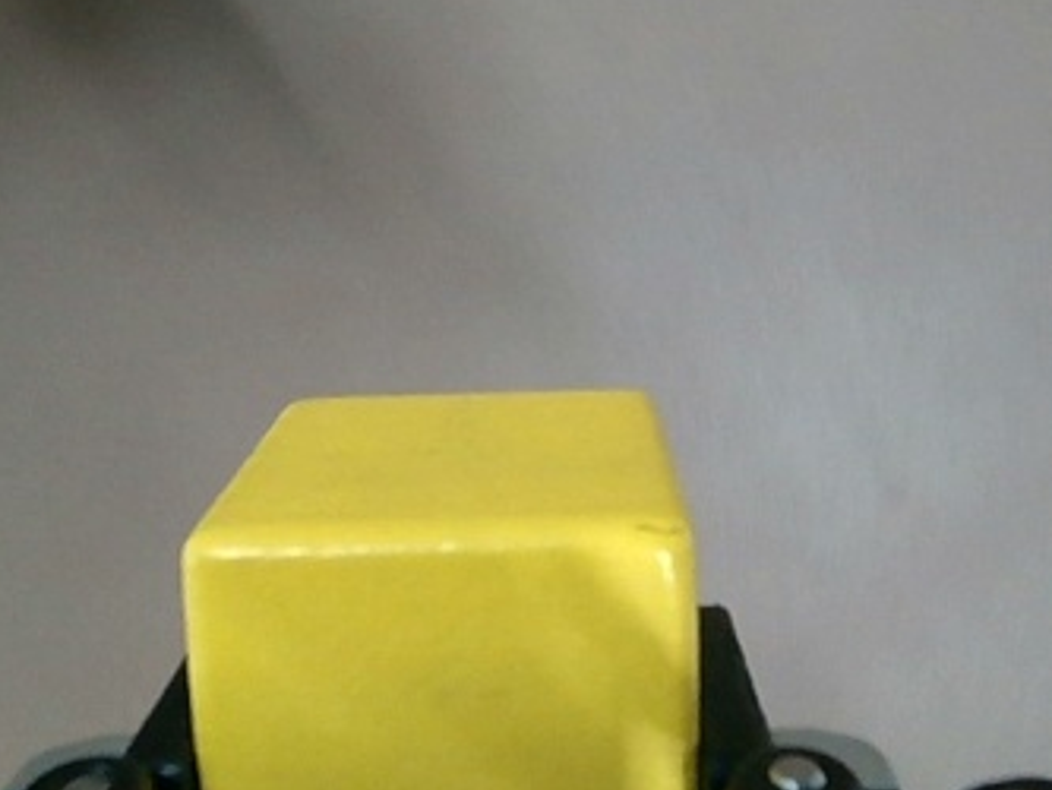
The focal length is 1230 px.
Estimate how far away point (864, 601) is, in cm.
39.5
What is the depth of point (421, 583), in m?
0.117
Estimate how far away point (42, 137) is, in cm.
38.3
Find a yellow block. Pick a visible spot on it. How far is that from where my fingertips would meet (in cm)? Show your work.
Where the fingertips would meet: pixel (470, 665), depth ≈ 16.4 cm
Yellow block: pixel (440, 592), depth ≈ 11.7 cm
Ahead = object depth - fingertip depth = 11.7 - 16.4 = -4.7 cm
Right of the fingertips ≈ 0.0 cm
Down from the fingertips ≈ -2.4 cm
Straight-line distance = √(ahead² + right² + down²) = √((-4.7)² + 0.0² + (-2.4)²) = 5.3 cm
